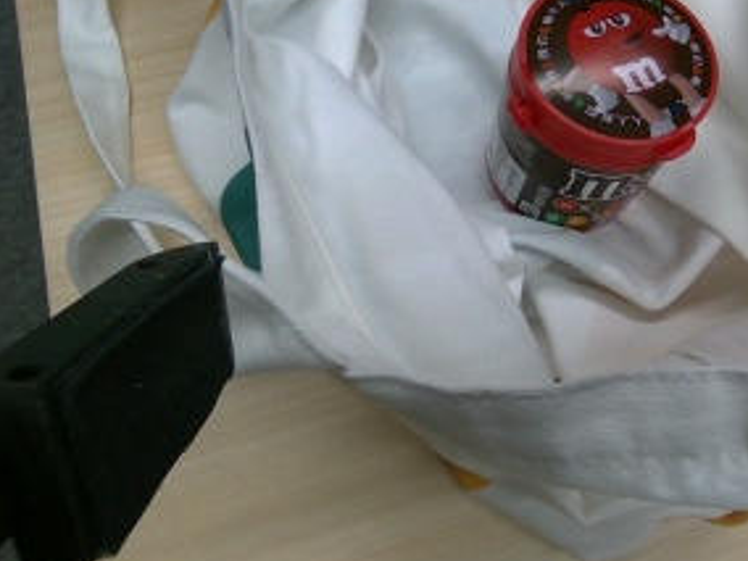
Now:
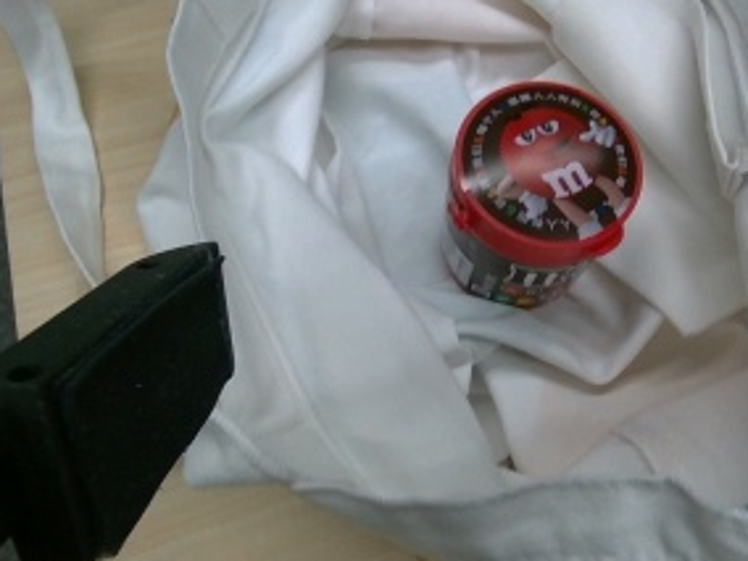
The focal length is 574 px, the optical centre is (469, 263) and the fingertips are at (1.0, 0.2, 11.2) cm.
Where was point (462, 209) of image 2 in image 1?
[524, 105]
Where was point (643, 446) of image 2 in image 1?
[711, 361]
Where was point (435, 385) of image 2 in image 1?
[489, 293]
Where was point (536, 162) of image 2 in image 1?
[607, 55]
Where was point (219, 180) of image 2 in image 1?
[260, 74]
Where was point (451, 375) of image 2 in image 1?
[505, 285]
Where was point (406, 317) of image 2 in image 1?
[459, 221]
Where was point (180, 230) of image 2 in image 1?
[213, 138]
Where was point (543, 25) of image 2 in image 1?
out of view
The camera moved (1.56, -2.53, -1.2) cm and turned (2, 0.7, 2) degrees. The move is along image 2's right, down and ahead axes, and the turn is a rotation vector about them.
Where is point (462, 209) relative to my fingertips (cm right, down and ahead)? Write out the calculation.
Match in image 1: (524, 105)
Lens distortion: small
Corrected for the turn = (524, 105) rotated by (-2, -0.7, -2) degrees = (511, 125)
Parallax in y = 125 − 209 = -84 px
Pixels from centre = 125 − 263 = -138 px
Depth = (focal length × move down − pixels from centre × move ahead) ÷ parallax = (574 × (-2.53) − (-138) × (-1.2)) ÷ (-84) = (-1452.22 − 165.6) ÷ (-84) = -1617.82 ÷ (-84) = 19.3 cm
Right of the camera = (x − centre x) × depth ÷ focal length = (462 − 469) × 19.3 ÷ 574 = -0.2 cm
Down from the camera = (y − centre y) × depth ÷ focal length = (209 − 263) × 19.3 ÷ 574 = -1.8 cm
Offset = (right, down, depth) − fingertips = (-0.2, -1.8, 19.3) − (1.0, 0.2, 11.2) = (-1.2, -2.0, 8.1) cm
Would closing now pinch that exact spot? no
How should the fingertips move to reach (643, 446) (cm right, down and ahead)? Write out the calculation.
Match in image 1: (711, 361)
Lens distortion: small
Corrected for the turn = (711, 361) rotated by (-2, -0.7, -2) degrees = (708, 373)
Parallax in y = 373 − 446 = -73 px
Pixels from centre = 373 − 263 = 110 px
Depth = (focal length × move down − pixels from centre × move ahead) ÷ parallax = (574 × (-2.53) − 110 × (-1.2)) ÷ (-73) = (-1452.22 − (-132)) ÷ (-73) = -1320.22 ÷ (-73) = 18.1 cm
Right of the camera = (x − centre x) × depth ÷ focal length = (643 − 469) × 18.1 ÷ 574 = 5.5 cm
Down from the camera = (y − centre y) × depth ÷ focal length = (446 − 263) × 18.1 ÷ 574 = 5.8 cm
Offset = (right, down, depth) − fingertips = (5.5, 5.8, 18.1) − (1.0, 0.2, 11.2) = (4.5, 5.6, 6.9) cm
Would closing now pinch that exact spot? no
